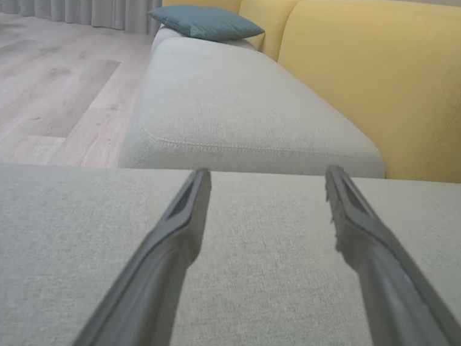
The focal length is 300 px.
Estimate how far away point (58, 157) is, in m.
0.952
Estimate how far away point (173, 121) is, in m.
0.559
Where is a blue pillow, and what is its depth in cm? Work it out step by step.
Location: (213, 24)
Edges: (148, 13), (263, 32)
Size in the image = √((263 − 148)² + (32 − 13)²) = 117 px
Physical size ≈ 65.3 cm
Distance from the camera = focal length × physical size ÷ size in the image = 300 × 65.3 ÷ 117 = 167.4 cm
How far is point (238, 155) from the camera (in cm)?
55.2
